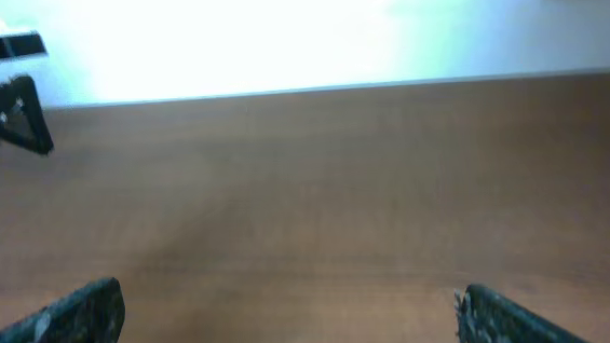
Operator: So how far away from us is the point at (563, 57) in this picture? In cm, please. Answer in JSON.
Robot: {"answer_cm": 61.3}
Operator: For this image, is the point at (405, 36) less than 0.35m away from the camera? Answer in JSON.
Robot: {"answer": false}
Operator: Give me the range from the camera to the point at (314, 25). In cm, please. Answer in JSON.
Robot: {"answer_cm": 59.4}
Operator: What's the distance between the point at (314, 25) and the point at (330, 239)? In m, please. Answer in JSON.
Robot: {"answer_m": 0.380}
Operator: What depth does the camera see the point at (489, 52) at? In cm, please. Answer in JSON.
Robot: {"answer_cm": 61.2}
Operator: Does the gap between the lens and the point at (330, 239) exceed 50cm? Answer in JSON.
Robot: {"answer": false}
